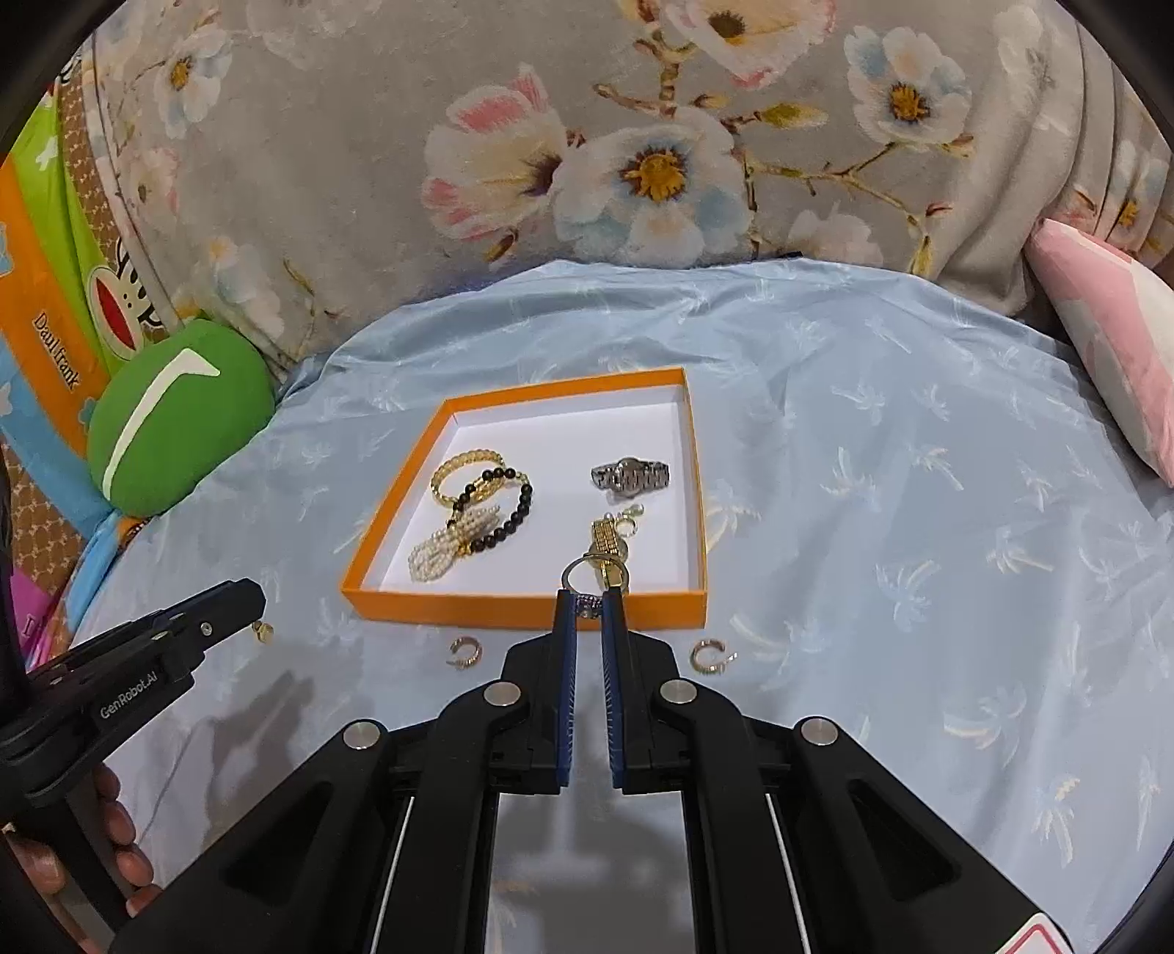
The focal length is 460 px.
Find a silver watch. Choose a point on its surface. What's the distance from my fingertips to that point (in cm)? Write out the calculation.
Where the fingertips would meet: pixel (594, 619), depth ~ 12.9 cm
Silver watch: pixel (629, 475), depth ~ 28.2 cm
Ahead = object depth - fingertip depth = 28.2 - 12.9 = 15.3 cm
Right of the fingertips ~ 2.3 cm
Down from the fingertips ~ -4.8 cm
Distance = sqrt(ahead**2 + right**2 + down**2) = sqrt(15.3**2 + 2.3**2 + (-4.8)**2) = 16.2 cm
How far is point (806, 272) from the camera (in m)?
0.429
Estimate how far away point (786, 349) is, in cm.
35.7
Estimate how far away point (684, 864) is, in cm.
13.1
